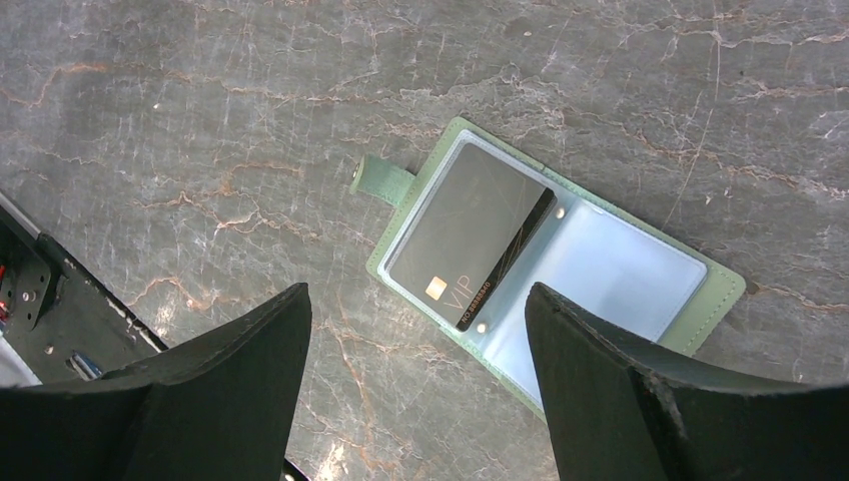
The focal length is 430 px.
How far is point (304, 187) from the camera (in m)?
0.28
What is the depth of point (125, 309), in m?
0.36
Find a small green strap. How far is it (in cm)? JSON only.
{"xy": [381, 179], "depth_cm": 24.4}
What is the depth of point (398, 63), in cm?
25.8
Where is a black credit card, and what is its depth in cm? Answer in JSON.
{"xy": [488, 207], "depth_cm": 22.2}
